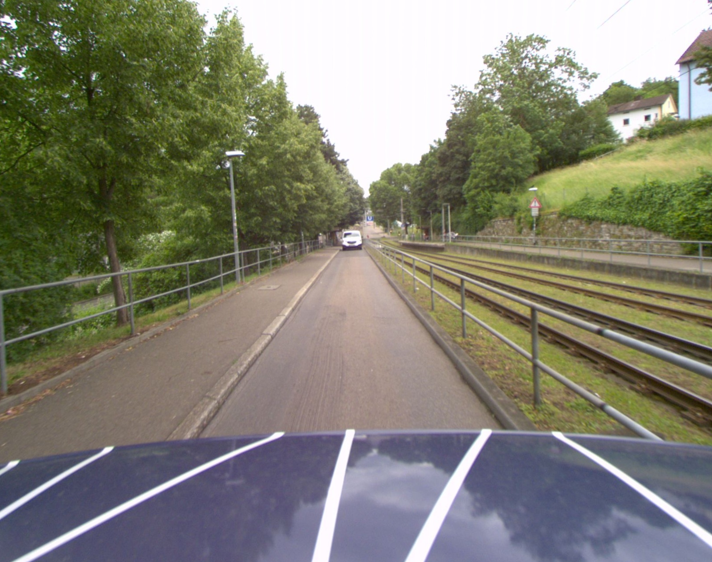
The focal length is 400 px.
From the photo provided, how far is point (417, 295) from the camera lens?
897cm

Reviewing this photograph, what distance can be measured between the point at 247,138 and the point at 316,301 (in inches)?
272

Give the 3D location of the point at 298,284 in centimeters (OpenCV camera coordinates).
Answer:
(-181, 6, 1285)

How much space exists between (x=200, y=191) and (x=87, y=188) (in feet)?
26.9

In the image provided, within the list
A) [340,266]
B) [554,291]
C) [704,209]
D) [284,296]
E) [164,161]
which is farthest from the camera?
[340,266]

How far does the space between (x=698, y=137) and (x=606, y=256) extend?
18.4 meters

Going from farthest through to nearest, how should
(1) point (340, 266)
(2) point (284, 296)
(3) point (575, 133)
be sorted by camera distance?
(3) point (575, 133) → (1) point (340, 266) → (2) point (284, 296)

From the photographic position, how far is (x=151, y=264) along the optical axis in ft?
53.3

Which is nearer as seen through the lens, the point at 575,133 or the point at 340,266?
the point at 340,266

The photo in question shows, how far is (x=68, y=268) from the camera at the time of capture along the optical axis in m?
5.60

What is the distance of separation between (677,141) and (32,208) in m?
35.6

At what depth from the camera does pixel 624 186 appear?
62.3ft

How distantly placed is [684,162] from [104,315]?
29.7 metres

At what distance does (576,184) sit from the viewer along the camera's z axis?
26102mm

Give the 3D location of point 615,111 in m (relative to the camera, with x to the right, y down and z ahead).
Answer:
(37.72, -24.63, 56.31)

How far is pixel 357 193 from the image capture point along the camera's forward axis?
193ft

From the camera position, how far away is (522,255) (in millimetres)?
23236

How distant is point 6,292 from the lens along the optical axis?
188 inches

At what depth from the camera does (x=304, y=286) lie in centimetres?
1233

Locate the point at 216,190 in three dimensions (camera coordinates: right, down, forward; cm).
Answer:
(-586, -382, 1652)

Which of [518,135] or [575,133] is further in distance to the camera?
[575,133]

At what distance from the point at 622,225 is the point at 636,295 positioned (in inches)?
393

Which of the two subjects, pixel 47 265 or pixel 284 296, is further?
pixel 284 296
